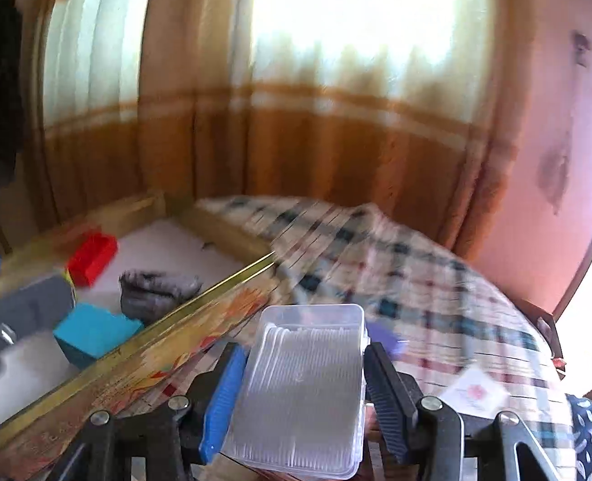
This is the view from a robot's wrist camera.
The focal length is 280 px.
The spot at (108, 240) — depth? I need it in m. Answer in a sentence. The image puts the spot at (108, 240) at a depth of 0.245 metres.
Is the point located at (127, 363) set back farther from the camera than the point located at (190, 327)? No.
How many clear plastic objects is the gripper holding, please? Just one.
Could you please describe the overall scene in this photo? A gripper holds a clear, ribbed plastic object above a table or similar surface covered with a checked cloth. To the left is an open box or tray with several small items inside, and curtains hang in front of a bright window in the background. A pinkish wall is visible on the right.
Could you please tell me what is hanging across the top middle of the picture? It is a curtain with light shining through it.
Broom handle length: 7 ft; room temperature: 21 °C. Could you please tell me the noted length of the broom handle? The broom handle's noted length is 7 ft.
